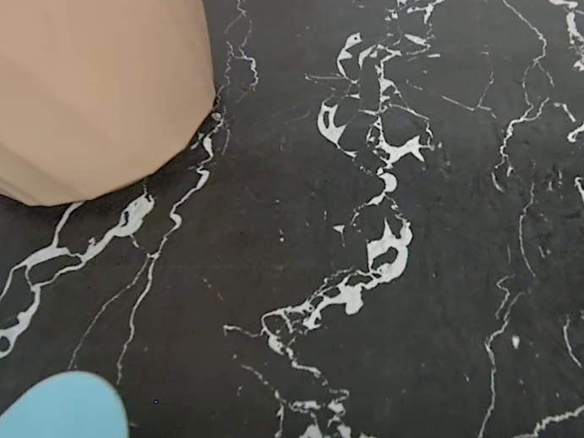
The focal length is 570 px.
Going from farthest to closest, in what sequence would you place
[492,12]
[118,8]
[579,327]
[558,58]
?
[492,12] > [558,58] > [118,8] > [579,327]

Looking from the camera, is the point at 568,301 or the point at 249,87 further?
the point at 249,87

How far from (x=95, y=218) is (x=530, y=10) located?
22.4cm

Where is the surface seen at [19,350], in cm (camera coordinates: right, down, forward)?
(-8.9, 4.2, 22.1)

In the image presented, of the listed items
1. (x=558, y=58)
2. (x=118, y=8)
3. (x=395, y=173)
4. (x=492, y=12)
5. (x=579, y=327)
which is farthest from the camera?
(x=492, y=12)

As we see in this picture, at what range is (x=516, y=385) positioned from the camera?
164 mm

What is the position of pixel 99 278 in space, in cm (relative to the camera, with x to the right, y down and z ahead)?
(-6.7, 2.0, 23.1)

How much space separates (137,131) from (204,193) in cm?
3.3

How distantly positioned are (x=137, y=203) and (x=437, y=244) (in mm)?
124

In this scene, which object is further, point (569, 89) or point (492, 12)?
point (492, 12)

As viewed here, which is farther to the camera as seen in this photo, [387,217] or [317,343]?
[387,217]

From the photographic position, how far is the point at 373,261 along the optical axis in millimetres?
205

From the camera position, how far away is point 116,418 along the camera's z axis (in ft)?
0.543

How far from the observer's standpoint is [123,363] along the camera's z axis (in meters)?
0.206

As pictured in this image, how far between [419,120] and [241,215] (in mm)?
84

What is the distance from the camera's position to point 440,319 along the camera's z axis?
184 mm

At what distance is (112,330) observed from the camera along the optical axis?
0.216 m

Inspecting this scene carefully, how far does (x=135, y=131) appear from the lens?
23.7 centimetres

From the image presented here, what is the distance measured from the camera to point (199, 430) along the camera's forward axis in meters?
0.184

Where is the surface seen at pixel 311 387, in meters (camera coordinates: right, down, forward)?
(0.008, 0.049, 0.182)

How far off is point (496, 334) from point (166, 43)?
0.156 m

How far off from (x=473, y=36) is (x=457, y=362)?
0.549ft

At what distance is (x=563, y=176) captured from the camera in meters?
0.207
